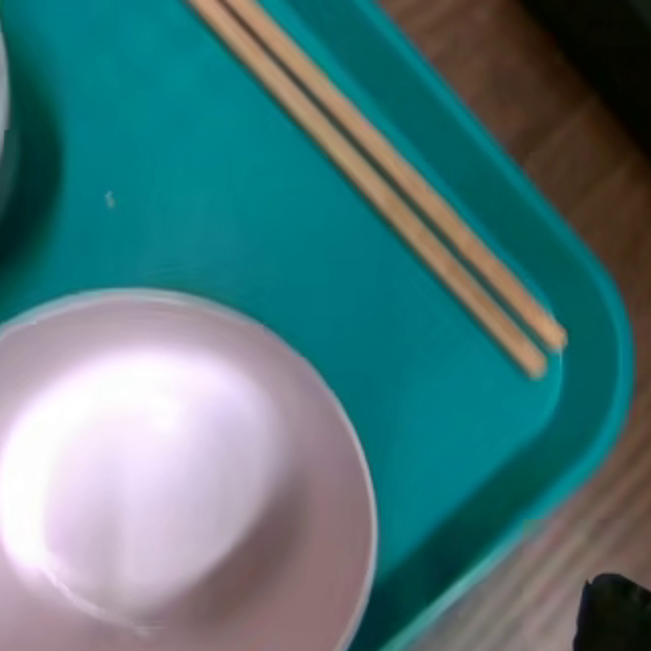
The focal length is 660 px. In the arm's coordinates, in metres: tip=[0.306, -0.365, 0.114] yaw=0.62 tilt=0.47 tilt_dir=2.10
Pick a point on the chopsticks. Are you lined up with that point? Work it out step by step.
Chopsticks: pixel (376, 183)
Going straight down, the gripper lands at: (245, 477)
Error right in the image ~ 0.041 m
Error up in the image ~ 0.094 m
Image right, in the arm's axes = (cos(yaw), sin(yaw)) = (cos(0.62), sin(0.62)) = (0.814, 0.581)
Image up, in the arm's axes = (-sin(yaw), cos(yaw)) = (-0.581, 0.814)
Move = error right * image right + error up * image up = 0.041 * (0.814, 0.581) + 0.094 * (-0.581, 0.814) = (-0.021, 0.100) m
Goal = tip + move = (0.306, -0.365) + (-0.021, 0.100) = (0.285, -0.265) m
Length of the move = sqrt((-0.021)**2 + 0.100**2) = 0.102 m
Lined up (within 0.02 m)? 0.102 >= 0.02, so no
